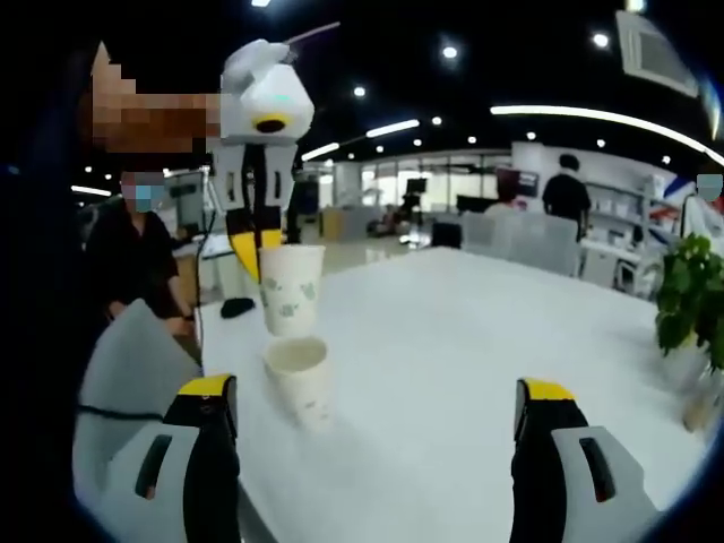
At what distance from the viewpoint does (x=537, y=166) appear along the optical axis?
3.755 m

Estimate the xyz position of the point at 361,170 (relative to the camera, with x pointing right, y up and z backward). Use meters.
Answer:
(-0.324, 2.749, -5.826)

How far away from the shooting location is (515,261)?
3.410 ft

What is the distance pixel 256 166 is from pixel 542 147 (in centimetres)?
558.7

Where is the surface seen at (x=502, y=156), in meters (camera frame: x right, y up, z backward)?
(3.047, 2.820, -4.582)

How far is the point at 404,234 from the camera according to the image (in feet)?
19.449

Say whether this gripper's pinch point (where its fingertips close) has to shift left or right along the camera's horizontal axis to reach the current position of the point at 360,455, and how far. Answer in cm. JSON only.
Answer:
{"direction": "left", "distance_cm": 2.7}

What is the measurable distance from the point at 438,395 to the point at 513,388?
0.404 ft

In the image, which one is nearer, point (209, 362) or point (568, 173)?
point (209, 362)

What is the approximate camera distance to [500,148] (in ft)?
14.751

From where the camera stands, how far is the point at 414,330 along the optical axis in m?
0.483

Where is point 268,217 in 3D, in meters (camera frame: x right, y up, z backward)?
(-0.093, 0.051, -0.193)

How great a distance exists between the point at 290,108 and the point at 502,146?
5953 millimetres

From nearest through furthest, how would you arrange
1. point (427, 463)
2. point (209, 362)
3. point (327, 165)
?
point (427, 463), point (209, 362), point (327, 165)

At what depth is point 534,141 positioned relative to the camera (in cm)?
365.3

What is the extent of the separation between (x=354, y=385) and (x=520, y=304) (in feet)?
1.697

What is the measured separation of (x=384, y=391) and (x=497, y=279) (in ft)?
2.139

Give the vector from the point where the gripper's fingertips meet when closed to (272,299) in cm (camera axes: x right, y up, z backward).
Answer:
(-10.1, 3.5, -7.0)

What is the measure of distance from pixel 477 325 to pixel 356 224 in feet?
17.671

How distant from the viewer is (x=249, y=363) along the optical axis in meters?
0.361

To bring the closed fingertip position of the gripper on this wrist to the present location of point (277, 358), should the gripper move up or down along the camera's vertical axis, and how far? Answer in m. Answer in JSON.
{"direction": "down", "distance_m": 0.034}

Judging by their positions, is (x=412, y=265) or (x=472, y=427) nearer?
(x=472, y=427)

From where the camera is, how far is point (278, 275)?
0.190m

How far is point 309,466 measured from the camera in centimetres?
19.4

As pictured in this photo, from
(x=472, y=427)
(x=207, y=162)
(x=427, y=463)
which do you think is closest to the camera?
(x=207, y=162)

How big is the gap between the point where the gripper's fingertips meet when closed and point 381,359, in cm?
28.2

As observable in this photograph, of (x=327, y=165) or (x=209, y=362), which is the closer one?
(x=209, y=362)
